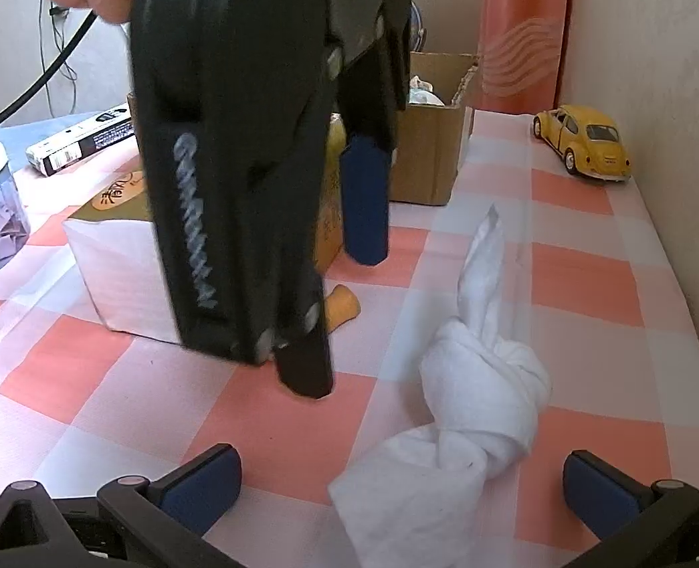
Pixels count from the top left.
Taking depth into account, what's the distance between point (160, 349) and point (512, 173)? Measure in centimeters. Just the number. 25.5
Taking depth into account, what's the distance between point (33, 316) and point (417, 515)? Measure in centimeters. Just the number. 22.8
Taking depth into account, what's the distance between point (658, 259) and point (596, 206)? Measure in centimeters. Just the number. 6.2
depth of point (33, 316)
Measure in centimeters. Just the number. 22.9
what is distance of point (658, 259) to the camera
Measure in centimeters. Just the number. 24.3
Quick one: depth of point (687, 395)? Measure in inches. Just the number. 6.4
